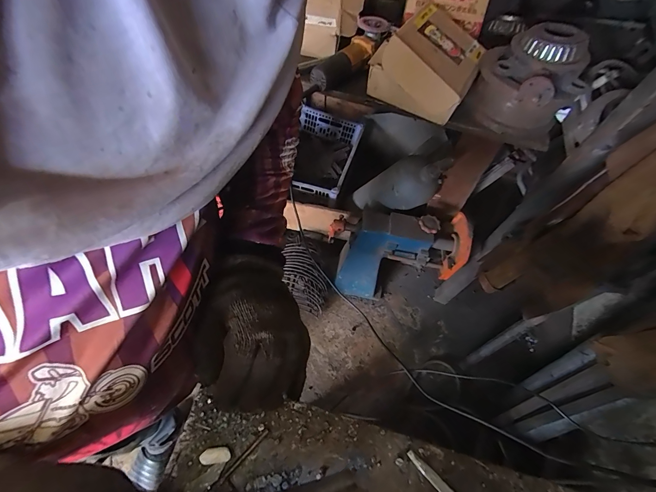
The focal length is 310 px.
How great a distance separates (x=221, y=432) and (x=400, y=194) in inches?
31.54

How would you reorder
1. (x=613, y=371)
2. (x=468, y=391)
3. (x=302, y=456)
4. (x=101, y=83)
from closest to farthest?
(x=101, y=83) → (x=302, y=456) → (x=613, y=371) → (x=468, y=391)

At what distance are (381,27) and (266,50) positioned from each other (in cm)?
73.1

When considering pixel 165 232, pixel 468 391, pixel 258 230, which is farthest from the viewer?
pixel 468 391

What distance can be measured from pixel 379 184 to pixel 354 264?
0.310m

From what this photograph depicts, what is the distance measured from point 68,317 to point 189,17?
0.185m

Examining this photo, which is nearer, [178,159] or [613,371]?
[178,159]

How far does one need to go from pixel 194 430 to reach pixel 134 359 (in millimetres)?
99

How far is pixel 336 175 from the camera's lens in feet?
4.632

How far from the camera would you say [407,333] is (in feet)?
4.129

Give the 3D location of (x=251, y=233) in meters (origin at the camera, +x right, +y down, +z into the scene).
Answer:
(-0.085, -0.014, 0.346)

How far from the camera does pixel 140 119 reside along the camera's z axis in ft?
0.508

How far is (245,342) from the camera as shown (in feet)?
0.907

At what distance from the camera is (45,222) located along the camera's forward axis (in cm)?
13.7

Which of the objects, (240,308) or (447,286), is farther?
(447,286)

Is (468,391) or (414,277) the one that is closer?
(468,391)

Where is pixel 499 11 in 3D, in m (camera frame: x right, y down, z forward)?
(0.449, -0.615, 0.819)

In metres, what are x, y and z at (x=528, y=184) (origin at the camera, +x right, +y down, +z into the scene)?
(0.713, -0.220, 1.112)

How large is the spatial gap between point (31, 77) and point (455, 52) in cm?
82.8

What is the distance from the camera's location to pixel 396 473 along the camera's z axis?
0.930 feet

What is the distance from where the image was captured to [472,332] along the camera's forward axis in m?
1.282

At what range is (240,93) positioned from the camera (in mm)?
195

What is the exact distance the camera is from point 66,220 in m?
0.143
